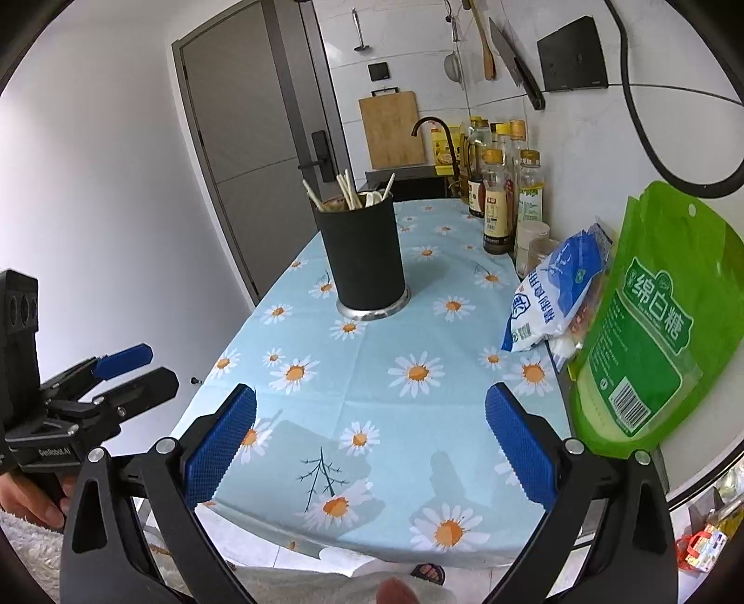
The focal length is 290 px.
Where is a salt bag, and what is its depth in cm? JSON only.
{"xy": [546, 303], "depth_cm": 30.1}
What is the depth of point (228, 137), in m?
1.268
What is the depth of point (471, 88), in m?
0.818
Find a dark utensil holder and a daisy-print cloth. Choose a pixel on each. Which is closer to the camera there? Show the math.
Dark utensil holder: pixel (360, 239), depth ~ 35.7 cm
Daisy-print cloth: pixel (370, 449), depth ~ 25.3 cm
Compare the depths: 25.3 < 35.7
Closer to the camera: daisy-print cloth
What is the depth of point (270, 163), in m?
1.356
